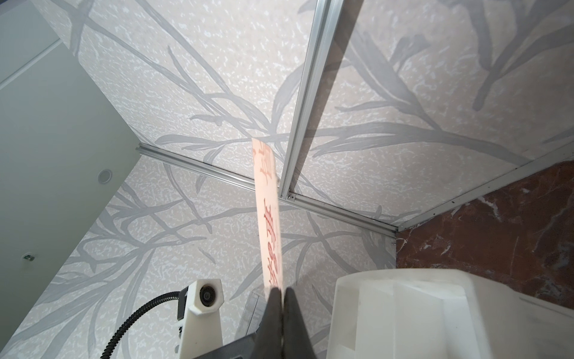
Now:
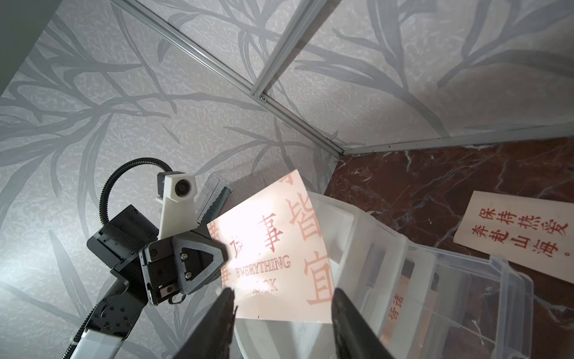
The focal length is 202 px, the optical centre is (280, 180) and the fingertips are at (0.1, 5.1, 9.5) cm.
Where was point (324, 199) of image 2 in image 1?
[398, 275]
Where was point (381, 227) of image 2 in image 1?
[530, 302]
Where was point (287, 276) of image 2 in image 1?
out of view
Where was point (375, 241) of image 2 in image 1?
[541, 337]
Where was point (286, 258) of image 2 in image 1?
out of view
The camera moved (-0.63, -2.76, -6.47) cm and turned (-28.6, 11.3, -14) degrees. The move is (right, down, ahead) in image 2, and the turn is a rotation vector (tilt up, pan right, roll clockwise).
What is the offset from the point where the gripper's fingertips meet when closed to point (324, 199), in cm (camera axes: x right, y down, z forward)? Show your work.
Match in image 1: (398, 275)
Lens distortion: small, but non-square pixels can throw off triangulation
Depth by eye: about 28.5 cm
Right of the camera: about 6.2 cm
Down from the camera: about 2.5 cm
Offset = (right, down, depth) - fingertips = (6.2, 2.5, 28.5) - (0.1, 5.1, 9.5) = (6.1, -2.6, 19.0) cm
Between the fingers? no
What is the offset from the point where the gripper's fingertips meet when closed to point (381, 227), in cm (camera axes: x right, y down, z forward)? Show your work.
Match in image 1: (530, 302)
Lens distortion: small, but non-square pixels can throw off triangulation
Depth by eye: about 26.8 cm
Right of the camera: about 13.4 cm
Down from the camera: about 5.8 cm
Offset = (right, down, depth) - fingertips = (13.4, 5.8, 26.8) - (0.1, 5.1, 9.5) = (13.3, 0.7, 17.3) cm
Between the fingers? no
